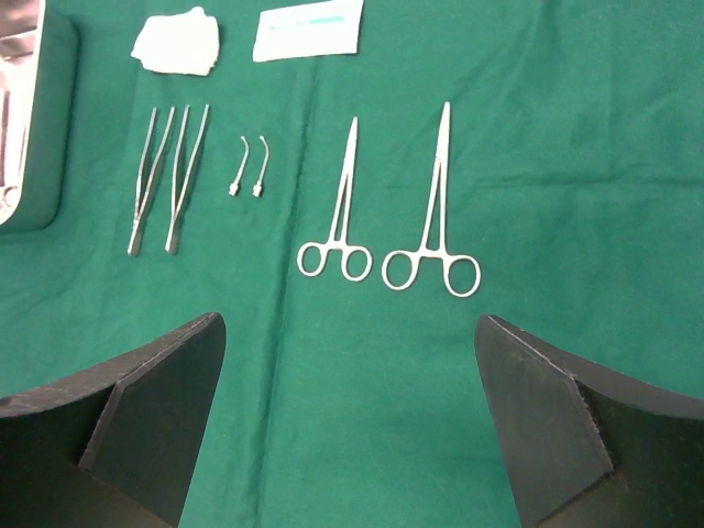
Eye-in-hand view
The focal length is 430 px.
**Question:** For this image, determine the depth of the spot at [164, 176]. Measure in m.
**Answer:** Looks like 0.383 m.

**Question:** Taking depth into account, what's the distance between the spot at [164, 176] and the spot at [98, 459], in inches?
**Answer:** It comes to 13.6 in.

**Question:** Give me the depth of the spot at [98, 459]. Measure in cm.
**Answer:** Roughly 7.8 cm from the viewpoint.

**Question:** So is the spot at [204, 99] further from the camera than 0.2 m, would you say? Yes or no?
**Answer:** yes

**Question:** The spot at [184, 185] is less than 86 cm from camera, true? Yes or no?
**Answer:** yes

